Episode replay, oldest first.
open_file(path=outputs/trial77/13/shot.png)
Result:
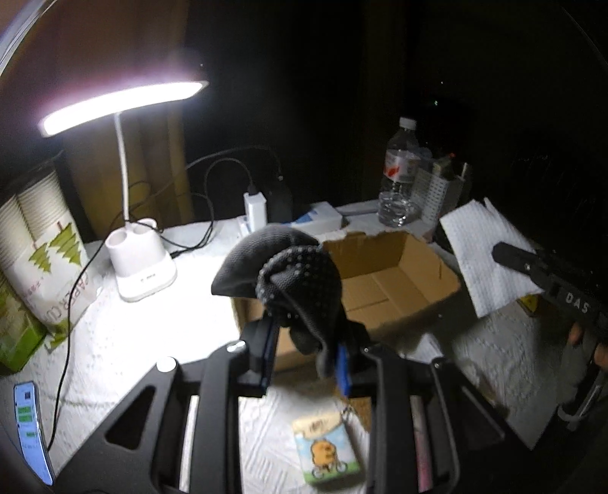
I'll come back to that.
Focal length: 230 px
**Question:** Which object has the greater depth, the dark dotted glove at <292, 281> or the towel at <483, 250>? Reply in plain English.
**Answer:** The towel is further.

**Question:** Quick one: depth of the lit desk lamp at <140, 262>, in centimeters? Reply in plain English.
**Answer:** 29.3 centimeters, roughly.

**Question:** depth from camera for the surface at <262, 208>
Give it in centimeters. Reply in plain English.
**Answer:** Estimated at 35.5 centimeters.

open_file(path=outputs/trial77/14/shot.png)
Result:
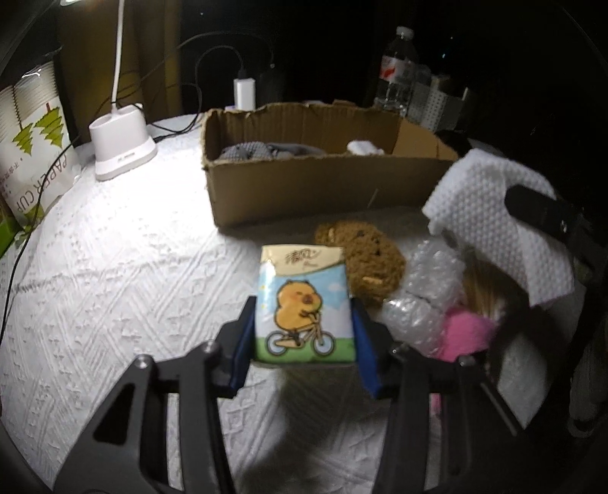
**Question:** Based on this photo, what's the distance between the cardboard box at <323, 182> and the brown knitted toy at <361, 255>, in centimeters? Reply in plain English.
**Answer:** The distance is about 6.5 centimeters.

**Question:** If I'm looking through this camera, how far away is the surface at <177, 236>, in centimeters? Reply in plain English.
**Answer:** About 18.2 centimeters.

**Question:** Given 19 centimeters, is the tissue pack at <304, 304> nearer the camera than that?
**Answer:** Yes

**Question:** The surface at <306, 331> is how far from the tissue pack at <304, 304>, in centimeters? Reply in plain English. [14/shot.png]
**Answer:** roughly 1.3 centimeters

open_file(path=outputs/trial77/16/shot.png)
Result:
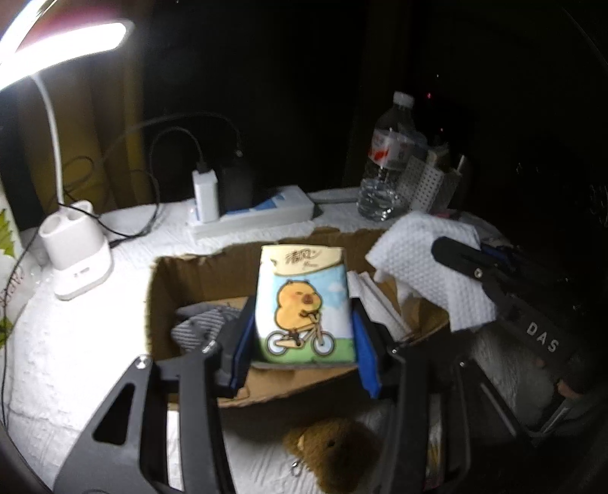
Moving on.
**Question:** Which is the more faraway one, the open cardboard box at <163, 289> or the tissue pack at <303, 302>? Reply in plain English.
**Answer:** That's the open cardboard box.

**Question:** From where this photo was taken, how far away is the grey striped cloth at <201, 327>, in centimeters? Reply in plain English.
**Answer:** Estimated at 16.3 centimeters.

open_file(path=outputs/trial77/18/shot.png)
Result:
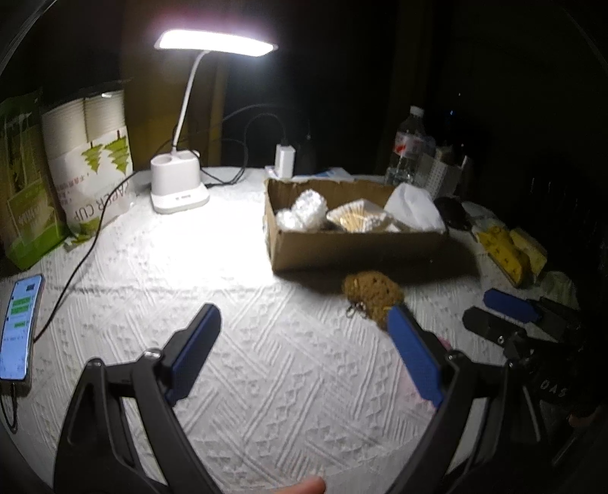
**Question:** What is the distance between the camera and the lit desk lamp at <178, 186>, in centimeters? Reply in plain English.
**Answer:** I'd say 35.8 centimeters.

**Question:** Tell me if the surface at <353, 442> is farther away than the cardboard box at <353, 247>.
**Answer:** No

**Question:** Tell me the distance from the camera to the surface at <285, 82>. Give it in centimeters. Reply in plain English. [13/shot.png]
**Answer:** Its depth is about 53.6 centimeters.

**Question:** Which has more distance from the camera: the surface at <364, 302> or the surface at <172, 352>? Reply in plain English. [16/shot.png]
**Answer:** the surface at <364, 302>

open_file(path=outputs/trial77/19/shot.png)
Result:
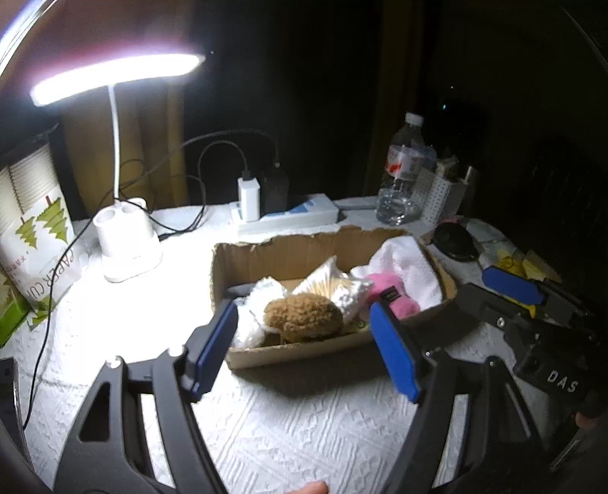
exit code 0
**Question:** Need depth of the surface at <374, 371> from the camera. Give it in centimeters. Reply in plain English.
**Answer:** Estimated at 21.5 centimeters.

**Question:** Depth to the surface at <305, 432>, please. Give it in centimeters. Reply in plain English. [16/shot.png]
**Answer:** 12.6 centimeters from the camera.

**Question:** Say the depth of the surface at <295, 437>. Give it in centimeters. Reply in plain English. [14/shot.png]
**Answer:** It's roughly 9.8 centimeters from the lens.

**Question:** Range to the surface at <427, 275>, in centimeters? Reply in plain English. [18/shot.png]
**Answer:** The depth is 31.7 centimeters.

